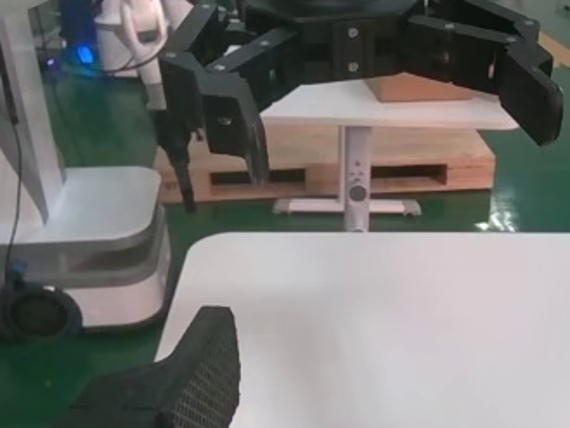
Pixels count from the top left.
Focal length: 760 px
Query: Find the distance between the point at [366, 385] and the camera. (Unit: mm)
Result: Around 670 millimetres.
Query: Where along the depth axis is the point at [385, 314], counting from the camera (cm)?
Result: 76.3 centimetres.
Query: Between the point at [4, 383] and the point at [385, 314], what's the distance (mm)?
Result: Somewhere around 1347 millimetres.
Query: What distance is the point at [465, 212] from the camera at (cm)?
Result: I'd estimate 251.3 centimetres.
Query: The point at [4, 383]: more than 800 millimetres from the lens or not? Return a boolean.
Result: true
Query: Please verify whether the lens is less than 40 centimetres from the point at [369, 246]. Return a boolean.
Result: false
